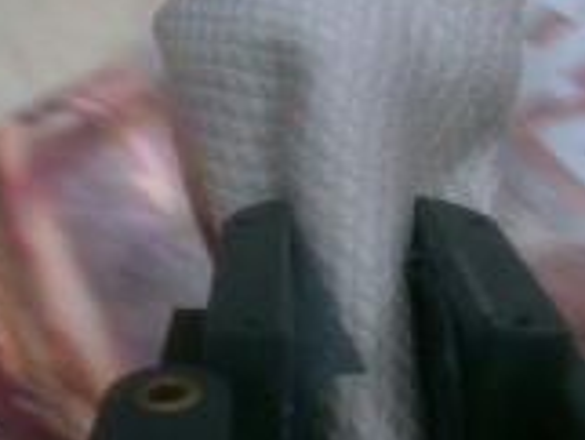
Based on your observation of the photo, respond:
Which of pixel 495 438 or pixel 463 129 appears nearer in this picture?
pixel 495 438

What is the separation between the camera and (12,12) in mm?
143

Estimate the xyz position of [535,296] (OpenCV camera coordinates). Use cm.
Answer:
(2.4, 0.7, 7.7)

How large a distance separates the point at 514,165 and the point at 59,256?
72mm

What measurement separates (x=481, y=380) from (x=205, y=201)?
56 millimetres

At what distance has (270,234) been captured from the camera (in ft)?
0.28

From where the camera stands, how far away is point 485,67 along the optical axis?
0.335 feet

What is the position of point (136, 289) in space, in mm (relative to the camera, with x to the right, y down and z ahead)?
(-22, 10, 113)

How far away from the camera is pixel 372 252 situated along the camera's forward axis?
0.286ft

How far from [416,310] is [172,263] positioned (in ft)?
0.14

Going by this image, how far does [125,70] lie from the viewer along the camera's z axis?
5.14 inches

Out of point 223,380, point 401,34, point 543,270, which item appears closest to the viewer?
point 223,380

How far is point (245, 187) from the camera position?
0.10 metres

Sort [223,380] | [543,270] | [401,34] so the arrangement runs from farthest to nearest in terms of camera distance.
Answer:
[543,270], [401,34], [223,380]

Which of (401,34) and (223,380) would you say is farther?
(401,34)

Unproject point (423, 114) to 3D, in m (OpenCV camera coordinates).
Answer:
(0.016, -0.013, 0.098)

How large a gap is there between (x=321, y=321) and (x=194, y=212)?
0.130ft

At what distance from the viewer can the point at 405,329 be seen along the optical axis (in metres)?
0.09

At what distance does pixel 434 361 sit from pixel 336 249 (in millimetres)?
16

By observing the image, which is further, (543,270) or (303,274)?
(543,270)

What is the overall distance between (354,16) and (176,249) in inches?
1.73

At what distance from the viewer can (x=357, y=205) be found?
88mm

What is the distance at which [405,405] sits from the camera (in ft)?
0.27
